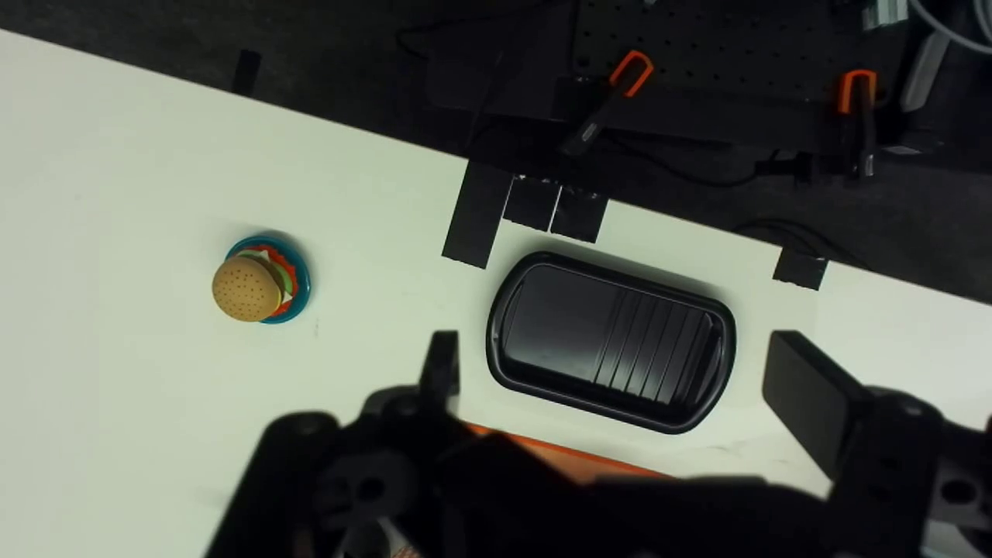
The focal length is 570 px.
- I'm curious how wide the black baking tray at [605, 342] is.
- 15.1 cm
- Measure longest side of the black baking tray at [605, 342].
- 26.1 cm
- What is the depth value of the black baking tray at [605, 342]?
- 61.7 cm
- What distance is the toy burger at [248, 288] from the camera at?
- 57.2 cm
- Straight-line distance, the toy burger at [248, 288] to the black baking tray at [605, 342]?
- 37.5 cm
